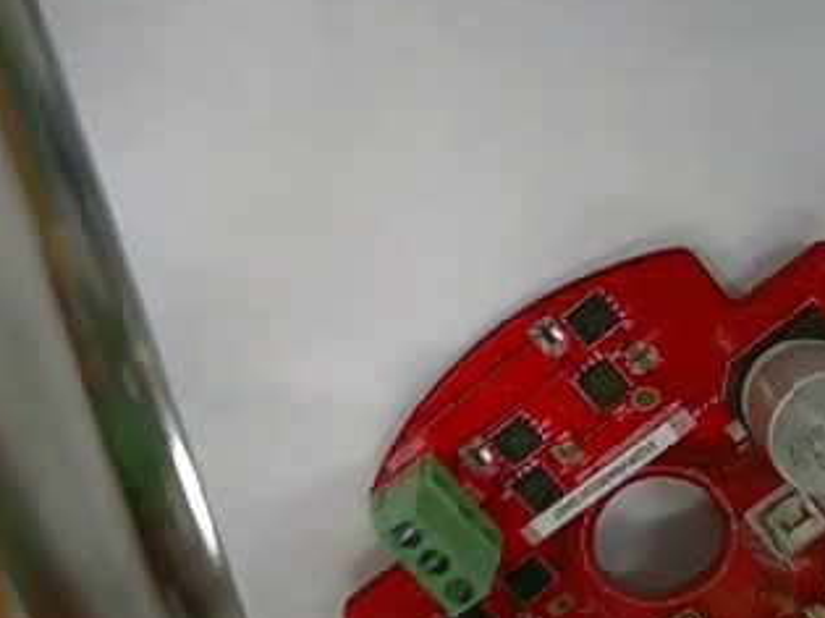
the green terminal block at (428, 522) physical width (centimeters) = 2
